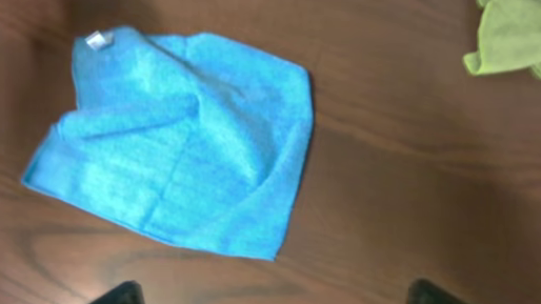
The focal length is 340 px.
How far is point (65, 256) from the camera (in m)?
0.345
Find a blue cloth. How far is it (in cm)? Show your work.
Position in the image: (174, 155)
Edges: (77, 98), (299, 177)
Span in the image = √((299 − 77)² + (177 − 98)²) = 236 px
Actual span ≈ 27.5 cm
Depth = focal length × actual span / span in the image = 340 × 27.5 / 236 = 39.6 cm
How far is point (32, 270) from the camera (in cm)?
33.9
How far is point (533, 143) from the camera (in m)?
0.416
